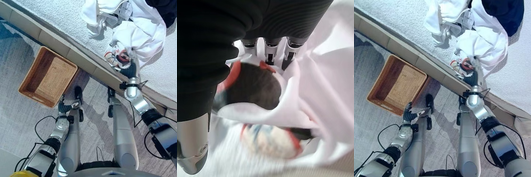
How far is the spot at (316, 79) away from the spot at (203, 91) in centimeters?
roughly 15.3 cm

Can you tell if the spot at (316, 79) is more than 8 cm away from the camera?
yes

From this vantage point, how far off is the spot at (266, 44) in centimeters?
roughly 12.9 cm

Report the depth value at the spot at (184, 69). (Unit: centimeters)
roughly 5.1 cm

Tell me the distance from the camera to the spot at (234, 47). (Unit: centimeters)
roughly 6.6 cm

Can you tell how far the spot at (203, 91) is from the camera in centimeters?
roughly 6.2 cm

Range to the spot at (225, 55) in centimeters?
roughly 6.0 cm

